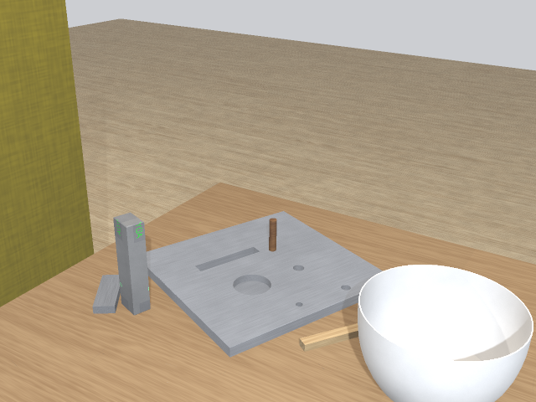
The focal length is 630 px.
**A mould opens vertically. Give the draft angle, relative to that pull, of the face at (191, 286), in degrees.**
90 degrees

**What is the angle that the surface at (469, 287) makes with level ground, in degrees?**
87 degrees

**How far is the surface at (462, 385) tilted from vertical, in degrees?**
6 degrees

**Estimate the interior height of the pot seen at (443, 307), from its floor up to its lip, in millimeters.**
72mm

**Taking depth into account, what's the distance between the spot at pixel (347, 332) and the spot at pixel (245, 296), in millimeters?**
116mm

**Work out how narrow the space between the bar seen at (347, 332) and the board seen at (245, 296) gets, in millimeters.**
22mm

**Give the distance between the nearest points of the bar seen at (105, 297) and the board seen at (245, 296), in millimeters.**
28mm

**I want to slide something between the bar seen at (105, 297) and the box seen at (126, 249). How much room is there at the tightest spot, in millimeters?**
4mm

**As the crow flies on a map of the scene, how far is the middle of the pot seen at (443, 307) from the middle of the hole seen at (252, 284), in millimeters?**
214mm

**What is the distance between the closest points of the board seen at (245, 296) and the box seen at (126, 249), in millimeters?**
27mm

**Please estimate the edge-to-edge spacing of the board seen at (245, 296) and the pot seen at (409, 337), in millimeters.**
63mm

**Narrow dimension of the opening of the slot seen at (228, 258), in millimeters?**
14mm

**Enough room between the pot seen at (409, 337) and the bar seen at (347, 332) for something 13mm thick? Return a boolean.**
true

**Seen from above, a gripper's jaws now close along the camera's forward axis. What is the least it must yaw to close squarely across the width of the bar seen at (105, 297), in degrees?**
86 degrees

